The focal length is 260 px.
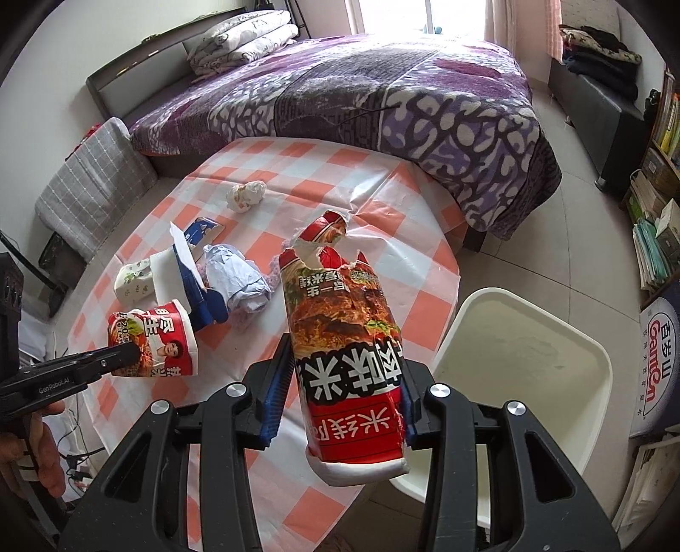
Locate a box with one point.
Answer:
[658,361]

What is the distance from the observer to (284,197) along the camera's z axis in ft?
1.22

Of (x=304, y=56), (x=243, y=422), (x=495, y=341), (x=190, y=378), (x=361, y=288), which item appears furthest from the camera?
(x=304, y=56)

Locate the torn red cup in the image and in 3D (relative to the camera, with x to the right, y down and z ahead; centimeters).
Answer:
[155,339], at (-15.7, 5.3, 17.8)

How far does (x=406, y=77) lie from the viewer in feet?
1.38

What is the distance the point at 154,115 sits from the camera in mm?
939

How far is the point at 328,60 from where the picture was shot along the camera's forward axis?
627mm

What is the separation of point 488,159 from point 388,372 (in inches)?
15.47

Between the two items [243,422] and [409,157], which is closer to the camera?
[243,422]

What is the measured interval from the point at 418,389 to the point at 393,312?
178 mm

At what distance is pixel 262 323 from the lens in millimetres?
277

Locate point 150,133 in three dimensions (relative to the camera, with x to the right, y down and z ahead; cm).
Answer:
(-87.5, -66.2, 83.2)

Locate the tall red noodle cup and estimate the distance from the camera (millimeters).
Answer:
(347, 339), 85 millimeters

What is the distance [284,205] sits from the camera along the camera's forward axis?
364mm

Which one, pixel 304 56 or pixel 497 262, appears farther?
pixel 304 56

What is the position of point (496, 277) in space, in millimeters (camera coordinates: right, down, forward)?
(363, -1, 534)

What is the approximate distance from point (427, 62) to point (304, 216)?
59.0 cm

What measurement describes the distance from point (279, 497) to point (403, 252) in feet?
0.97

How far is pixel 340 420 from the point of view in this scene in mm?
78

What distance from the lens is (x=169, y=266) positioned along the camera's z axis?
10.94 inches
